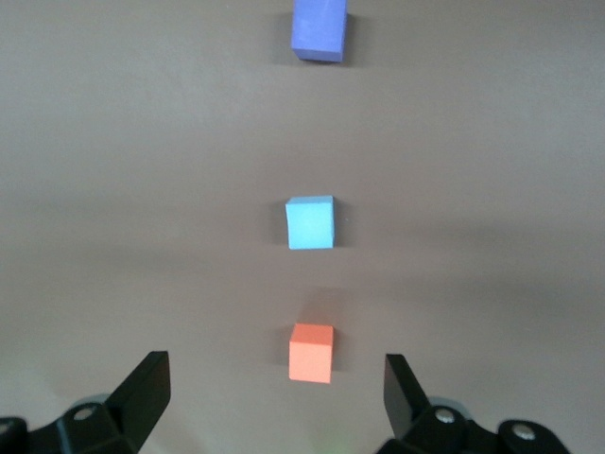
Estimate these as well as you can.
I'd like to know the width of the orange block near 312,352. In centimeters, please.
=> 6.5 cm
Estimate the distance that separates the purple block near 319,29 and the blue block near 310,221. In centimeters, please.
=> 23.1 cm
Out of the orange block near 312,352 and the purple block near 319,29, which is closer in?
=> the purple block
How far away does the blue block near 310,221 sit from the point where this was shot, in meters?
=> 0.485 m
